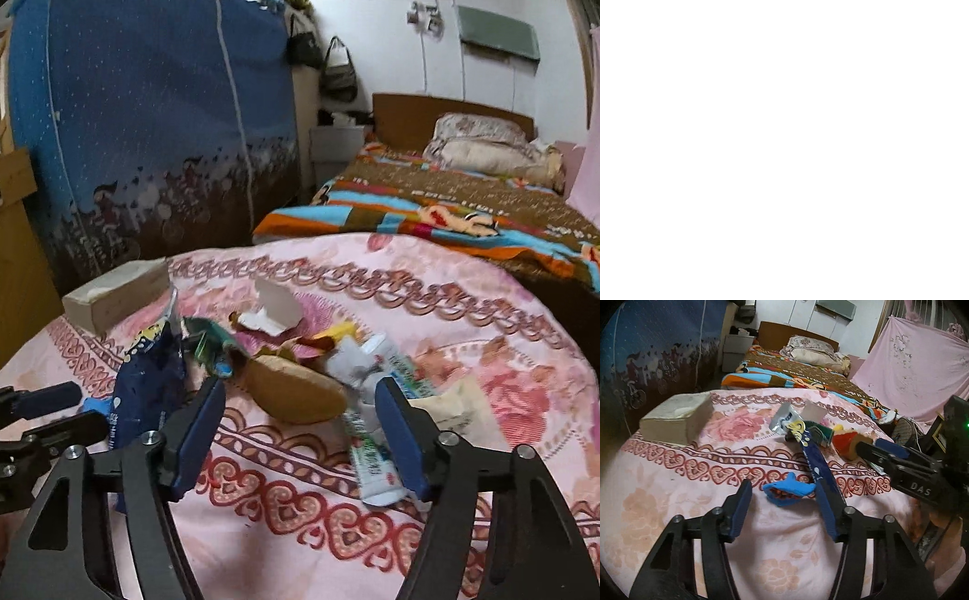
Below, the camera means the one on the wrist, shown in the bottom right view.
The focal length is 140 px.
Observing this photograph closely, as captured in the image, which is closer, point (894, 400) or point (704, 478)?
point (704, 478)

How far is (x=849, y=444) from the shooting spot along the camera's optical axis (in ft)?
0.58

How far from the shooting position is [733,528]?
2.60 inches

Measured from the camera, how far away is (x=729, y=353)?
5.182ft

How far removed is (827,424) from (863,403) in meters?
0.91

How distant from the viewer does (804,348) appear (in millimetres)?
1656

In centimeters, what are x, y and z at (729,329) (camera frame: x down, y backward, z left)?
(-180.6, -145.6, 80.9)

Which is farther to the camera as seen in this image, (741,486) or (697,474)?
(697,474)

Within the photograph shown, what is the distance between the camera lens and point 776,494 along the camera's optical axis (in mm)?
121

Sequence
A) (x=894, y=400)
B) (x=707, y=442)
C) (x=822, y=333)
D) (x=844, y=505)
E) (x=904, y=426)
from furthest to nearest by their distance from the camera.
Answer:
1. (x=822, y=333)
2. (x=894, y=400)
3. (x=904, y=426)
4. (x=707, y=442)
5. (x=844, y=505)

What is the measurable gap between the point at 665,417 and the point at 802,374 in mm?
1132

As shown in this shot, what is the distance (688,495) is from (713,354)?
5.263ft

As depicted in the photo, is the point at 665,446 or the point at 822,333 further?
the point at 822,333

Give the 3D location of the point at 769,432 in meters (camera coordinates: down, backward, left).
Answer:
(-0.024, -0.196, 0.020)

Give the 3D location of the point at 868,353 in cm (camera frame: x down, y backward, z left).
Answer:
(-132.6, -139.8, -116.4)

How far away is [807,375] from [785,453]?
3.730 feet

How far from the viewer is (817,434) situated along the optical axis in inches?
6.76

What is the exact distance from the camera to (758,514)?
0.371 ft

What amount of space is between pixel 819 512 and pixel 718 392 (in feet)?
1.02

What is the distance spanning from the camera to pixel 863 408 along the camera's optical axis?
74.0 cm

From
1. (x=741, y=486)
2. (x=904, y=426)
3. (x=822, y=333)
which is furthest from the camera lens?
(x=822, y=333)

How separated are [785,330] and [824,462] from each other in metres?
2.52

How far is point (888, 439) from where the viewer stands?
298mm
